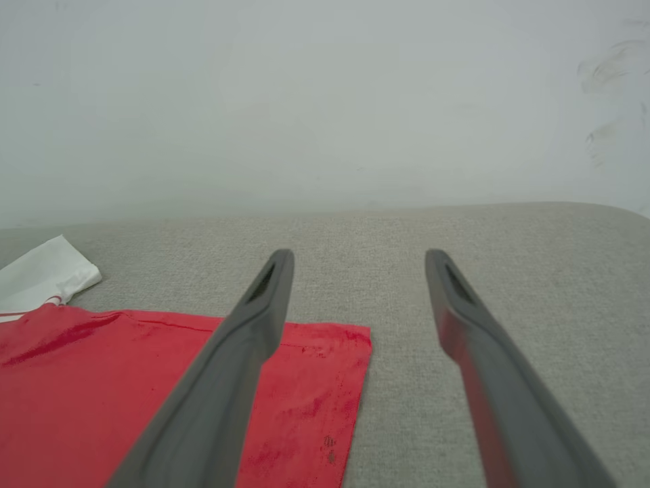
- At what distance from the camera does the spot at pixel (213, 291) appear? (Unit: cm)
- Approx. 30.4 cm.
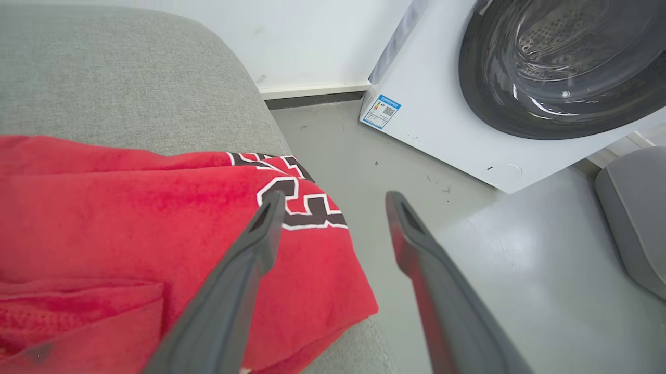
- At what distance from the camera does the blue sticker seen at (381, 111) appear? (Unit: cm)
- Approx. 72.8 cm.
